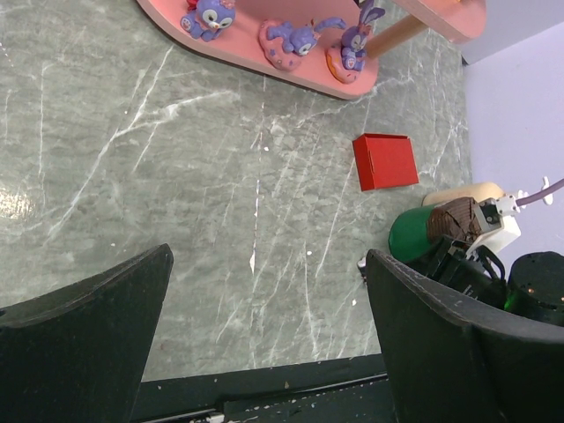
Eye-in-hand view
With respect to the fingers, the toy located at (208, 17) is located on the left.
In this image, the red box located at (384, 156) sits on the gripper's right.
The green cylinder located at (408, 241) is positioned to the gripper's right.
In the pointing direction, the distance still to close between the jaws and the green cylinder located at (408, 241) is 222 millimeters.
Depth-wise, along the approach, the toy located at (208, 17) lies in front of the fingers by 266 millimeters.
The estimated depth of the red box located at (384, 156) from the camera is 539 millimeters.
